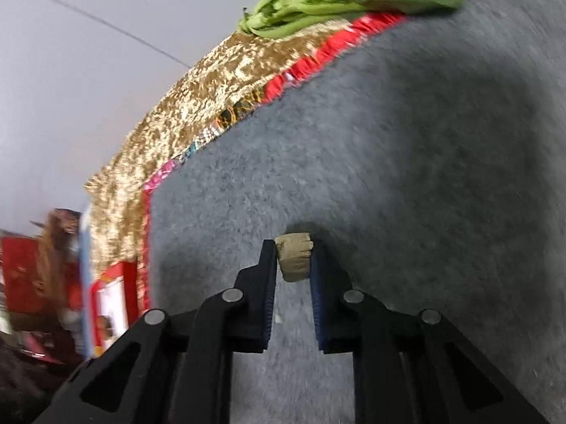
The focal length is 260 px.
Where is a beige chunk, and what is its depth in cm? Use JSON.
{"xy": [294, 247], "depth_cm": 11.0}
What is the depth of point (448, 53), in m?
0.086
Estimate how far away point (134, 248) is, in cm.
24.5
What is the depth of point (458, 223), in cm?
8.3
